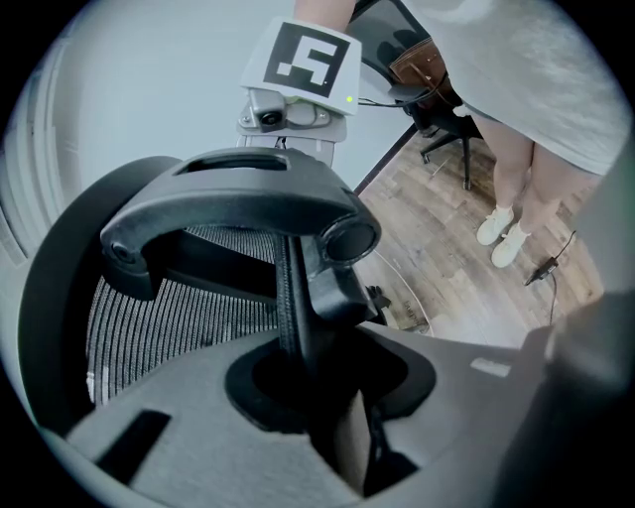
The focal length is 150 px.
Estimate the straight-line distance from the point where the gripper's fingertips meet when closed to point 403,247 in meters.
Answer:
1.01

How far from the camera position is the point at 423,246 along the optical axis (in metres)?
0.83

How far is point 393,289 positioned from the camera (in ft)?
3.04

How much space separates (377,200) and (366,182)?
0.805 feet

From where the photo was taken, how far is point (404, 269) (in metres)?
0.90

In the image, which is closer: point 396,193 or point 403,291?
point 403,291

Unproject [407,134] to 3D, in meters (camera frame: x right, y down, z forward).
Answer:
(0.784, -1.063, 1.000)

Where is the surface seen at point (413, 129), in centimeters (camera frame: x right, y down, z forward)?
(83.7, -110.8, 96.3)

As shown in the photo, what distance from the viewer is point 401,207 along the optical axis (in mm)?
1009

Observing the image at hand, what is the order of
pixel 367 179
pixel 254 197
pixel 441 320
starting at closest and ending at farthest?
pixel 254 197, pixel 441 320, pixel 367 179

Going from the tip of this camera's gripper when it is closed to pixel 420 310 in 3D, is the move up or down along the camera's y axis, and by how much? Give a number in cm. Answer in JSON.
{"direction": "down", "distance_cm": 28.0}

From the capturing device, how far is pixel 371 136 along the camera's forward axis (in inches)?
40.31

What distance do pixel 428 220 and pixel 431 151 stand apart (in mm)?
523

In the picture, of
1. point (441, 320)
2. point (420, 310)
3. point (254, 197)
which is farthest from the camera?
point (420, 310)

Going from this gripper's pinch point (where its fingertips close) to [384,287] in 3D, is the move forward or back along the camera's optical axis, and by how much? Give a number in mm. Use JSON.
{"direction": "forward", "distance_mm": 874}

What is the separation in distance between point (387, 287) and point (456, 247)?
1.655ft

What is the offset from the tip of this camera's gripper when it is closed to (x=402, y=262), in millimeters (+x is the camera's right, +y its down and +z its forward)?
(550, 4, 814)

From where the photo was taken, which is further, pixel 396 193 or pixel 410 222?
pixel 396 193

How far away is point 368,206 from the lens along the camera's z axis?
126.7 centimetres

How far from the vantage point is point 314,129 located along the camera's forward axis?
4.70 inches

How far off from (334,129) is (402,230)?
102.5 centimetres

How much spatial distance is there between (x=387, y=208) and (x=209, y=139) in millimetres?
1435

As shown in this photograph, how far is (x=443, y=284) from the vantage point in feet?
2.27

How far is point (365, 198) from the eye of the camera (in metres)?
1.32

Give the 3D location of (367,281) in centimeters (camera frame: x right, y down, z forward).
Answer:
(37.3, 21.0, 110.5)

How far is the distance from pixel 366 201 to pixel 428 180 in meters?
0.55

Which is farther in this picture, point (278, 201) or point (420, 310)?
point (420, 310)
